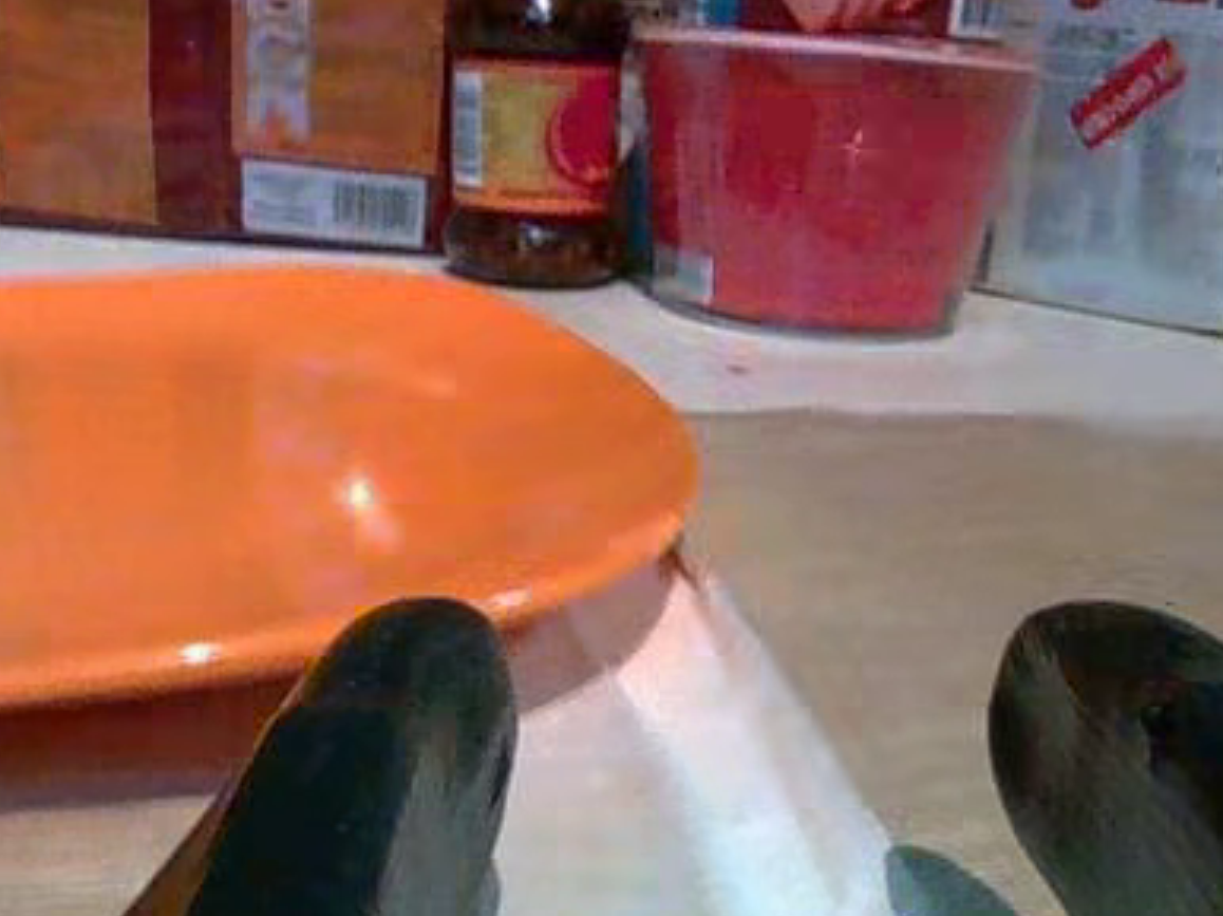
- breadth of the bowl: 11 cm.
